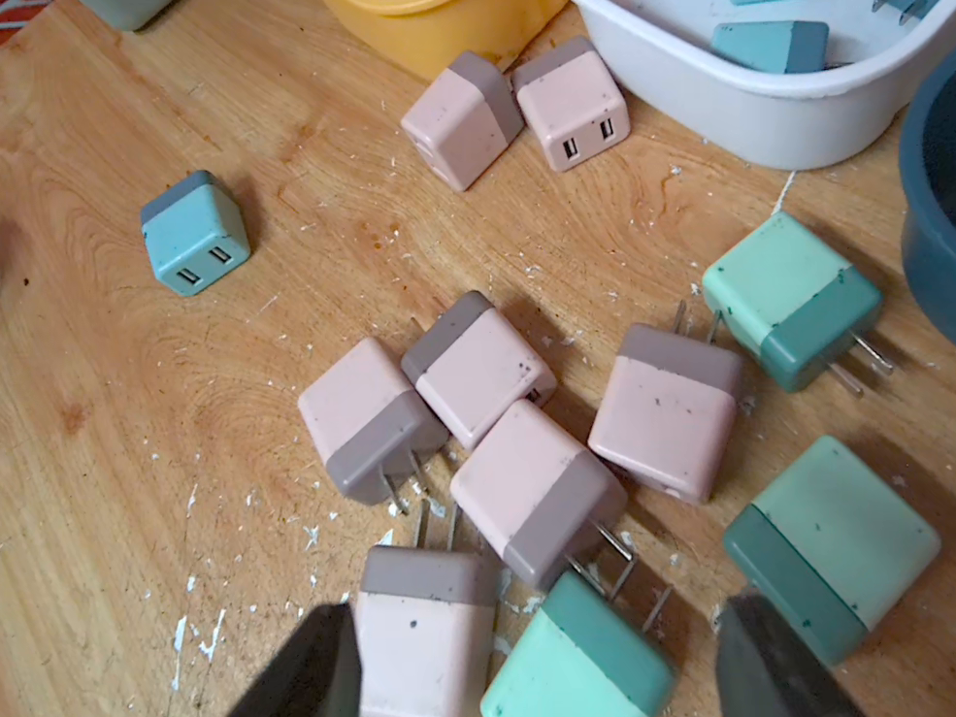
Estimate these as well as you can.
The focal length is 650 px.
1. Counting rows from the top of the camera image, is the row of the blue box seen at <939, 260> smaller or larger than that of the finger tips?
The row number is smaller for the blue box seen at <939, 260>.
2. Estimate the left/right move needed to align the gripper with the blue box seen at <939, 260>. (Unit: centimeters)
Centering the tool tip on the blue box seen at <939, 260> calls for a sideways translation of 11.1 cm to the right.
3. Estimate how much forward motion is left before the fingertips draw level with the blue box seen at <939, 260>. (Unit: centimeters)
The approach-axis offset between the TCP and the blue box seen at <939, 260> is 10.2 cm.
